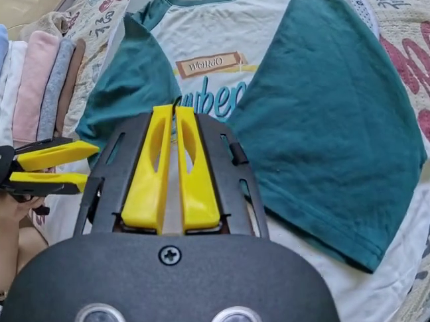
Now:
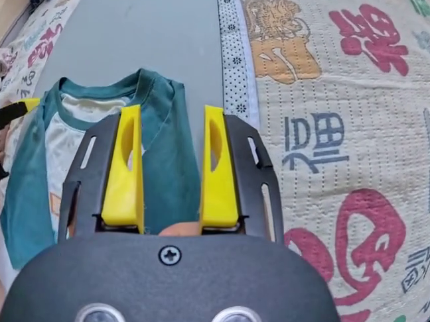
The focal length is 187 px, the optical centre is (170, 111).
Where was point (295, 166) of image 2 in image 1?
[388, 7]
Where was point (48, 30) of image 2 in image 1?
out of view
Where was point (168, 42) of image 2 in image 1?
out of view
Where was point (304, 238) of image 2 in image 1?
[416, 48]
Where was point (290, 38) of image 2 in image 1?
out of view
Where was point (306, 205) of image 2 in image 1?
[405, 27]
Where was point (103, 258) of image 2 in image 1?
on the gripper
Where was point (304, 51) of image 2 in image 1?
out of view
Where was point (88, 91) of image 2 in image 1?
out of view
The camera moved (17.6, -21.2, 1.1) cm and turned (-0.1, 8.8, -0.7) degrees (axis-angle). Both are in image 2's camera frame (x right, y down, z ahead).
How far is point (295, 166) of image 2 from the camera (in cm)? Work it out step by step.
Match in image 1: (388, 7)
Lens distortion: too large to triangulate
Estimated depth ≈ 16.8 cm
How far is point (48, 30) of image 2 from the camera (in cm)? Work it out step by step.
Match in image 1: out of view, so can't triangulate
Estimated depth ≈ 61.0 cm
